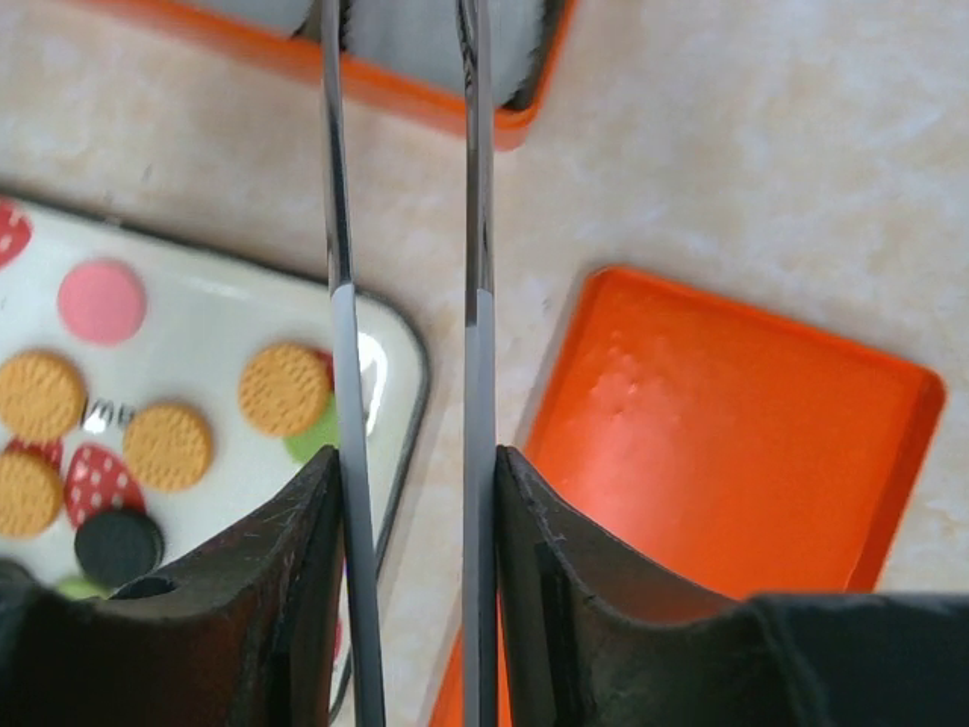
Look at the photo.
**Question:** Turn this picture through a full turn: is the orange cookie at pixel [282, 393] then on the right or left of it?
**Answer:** left

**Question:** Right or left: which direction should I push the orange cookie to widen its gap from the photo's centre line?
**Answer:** left

